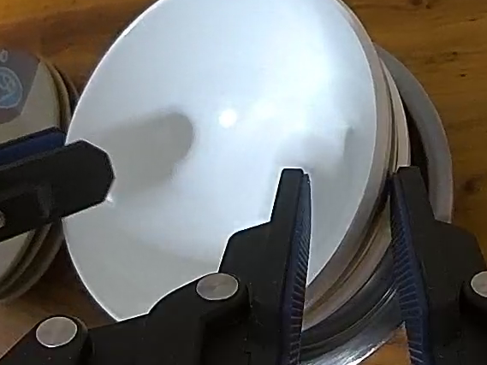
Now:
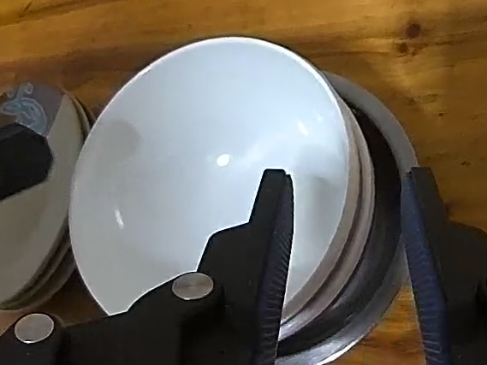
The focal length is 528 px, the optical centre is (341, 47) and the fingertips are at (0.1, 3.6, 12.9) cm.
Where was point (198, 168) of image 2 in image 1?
[197, 136]
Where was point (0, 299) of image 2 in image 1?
out of view
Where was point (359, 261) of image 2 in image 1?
[387, 255]
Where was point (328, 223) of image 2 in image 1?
[353, 192]
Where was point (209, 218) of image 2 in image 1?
[214, 190]
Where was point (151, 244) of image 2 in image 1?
[148, 223]
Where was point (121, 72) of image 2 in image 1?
[104, 34]
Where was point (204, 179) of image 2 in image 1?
[205, 147]
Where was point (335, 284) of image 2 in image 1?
[361, 271]
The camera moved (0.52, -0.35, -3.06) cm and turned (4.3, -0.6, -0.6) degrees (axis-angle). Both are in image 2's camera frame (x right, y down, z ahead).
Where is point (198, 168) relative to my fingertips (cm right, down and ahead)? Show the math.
In image 1: (197, 136)
Lens distortion: too large to triangulate
Depth by eye: about 18.3 cm
Right of the camera: about -5.2 cm
Down from the camera: about 4.4 cm
Offset = (right, down, depth) - fingertips = (-5.2, 4.4, 18.3) - (0.1, 3.6, 12.9) = (-5.3, 0.8, 5.4) cm
Between the fingers? no
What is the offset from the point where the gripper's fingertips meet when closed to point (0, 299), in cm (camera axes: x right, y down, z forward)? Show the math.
In image 1: out of view, so can't triangulate
Depth by eye: about 21.2 cm
Right of the camera: about -18.0 cm
Down from the camera: about 13.3 cm
Offset = (right, down, depth) - fingertips = (-18.0, 13.3, 21.2) - (0.1, 3.6, 12.9) = (-18.1, 9.7, 8.3) cm
Between the fingers? no
